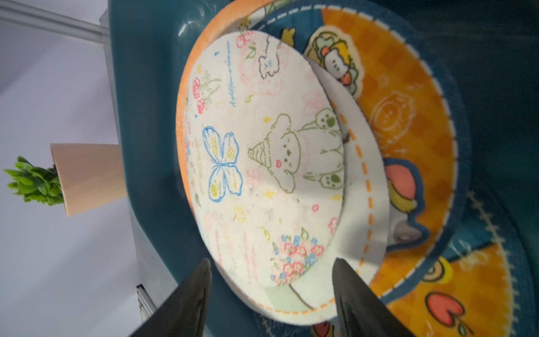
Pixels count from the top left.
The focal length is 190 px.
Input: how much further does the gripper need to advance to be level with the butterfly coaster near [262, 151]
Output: 47mm.
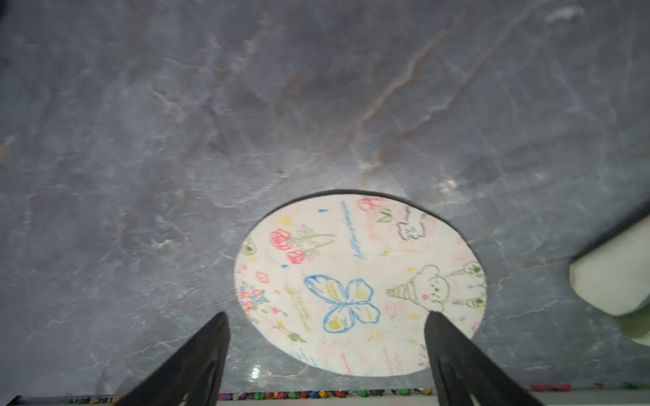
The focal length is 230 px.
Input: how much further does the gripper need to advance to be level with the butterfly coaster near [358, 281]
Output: 57mm.
